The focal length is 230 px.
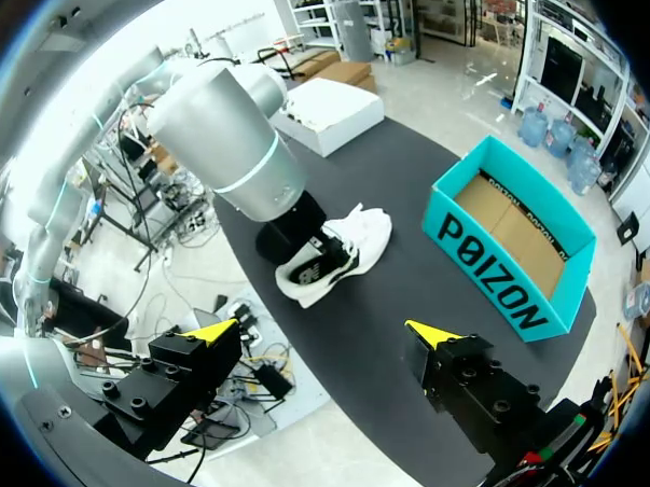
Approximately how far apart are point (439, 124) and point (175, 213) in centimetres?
259.5

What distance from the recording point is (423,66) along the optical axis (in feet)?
7.855

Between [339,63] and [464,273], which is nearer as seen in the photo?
[464,273]

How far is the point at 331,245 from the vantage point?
1.196 ft

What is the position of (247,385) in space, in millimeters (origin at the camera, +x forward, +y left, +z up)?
(1007, 416, -762)

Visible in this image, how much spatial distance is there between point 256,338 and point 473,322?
3.497 feet

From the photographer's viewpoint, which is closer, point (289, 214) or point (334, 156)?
point (289, 214)

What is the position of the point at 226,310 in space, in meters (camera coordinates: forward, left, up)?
(1.235, 0.584, -0.402)

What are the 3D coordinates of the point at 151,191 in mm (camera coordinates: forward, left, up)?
(1562, 1538, 467)

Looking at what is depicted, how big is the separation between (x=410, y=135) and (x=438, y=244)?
41.3 cm

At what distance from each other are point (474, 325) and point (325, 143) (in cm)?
64.3

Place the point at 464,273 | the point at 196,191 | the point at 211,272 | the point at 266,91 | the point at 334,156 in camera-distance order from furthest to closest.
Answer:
the point at 196,191
the point at 211,272
the point at 334,156
the point at 464,273
the point at 266,91

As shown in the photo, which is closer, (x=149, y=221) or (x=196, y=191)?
(x=149, y=221)

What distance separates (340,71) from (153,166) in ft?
7.286

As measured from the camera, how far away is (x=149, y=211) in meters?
1.595

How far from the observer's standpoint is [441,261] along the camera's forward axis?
479 mm

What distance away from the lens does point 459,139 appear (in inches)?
63.90

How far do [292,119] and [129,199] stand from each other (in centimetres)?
190.3

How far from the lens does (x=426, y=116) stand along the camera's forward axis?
1823 mm

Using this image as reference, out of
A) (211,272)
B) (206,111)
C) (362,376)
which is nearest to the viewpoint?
(206,111)

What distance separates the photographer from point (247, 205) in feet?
0.804

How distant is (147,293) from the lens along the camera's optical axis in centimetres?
160.6

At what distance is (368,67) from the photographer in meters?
1.823
